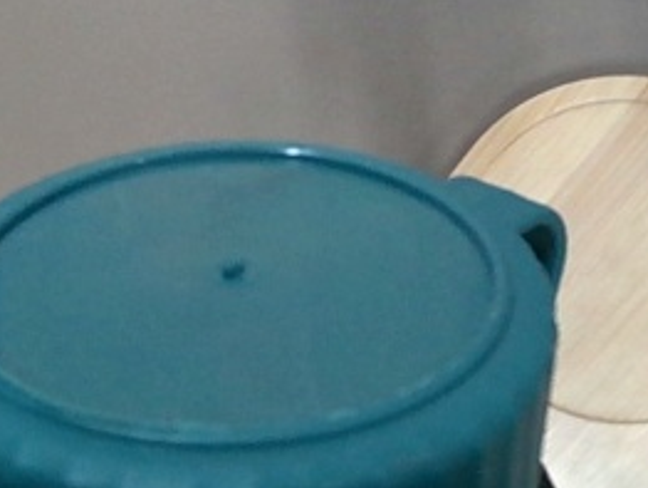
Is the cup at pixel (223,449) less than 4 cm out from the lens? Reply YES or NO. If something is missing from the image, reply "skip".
NO
